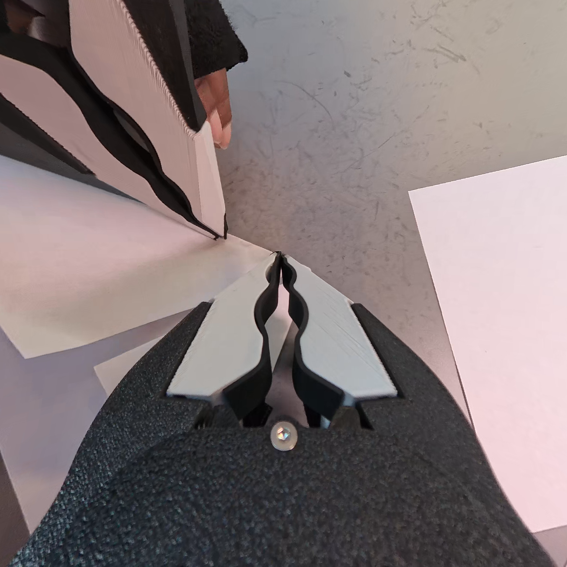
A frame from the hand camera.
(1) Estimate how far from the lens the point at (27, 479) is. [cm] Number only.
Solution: 14.4
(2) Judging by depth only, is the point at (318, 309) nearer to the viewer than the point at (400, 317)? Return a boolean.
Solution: true
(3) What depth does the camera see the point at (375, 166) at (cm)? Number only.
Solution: 15.8
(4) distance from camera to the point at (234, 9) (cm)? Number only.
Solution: 16.6
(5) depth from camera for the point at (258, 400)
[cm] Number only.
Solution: 7.5
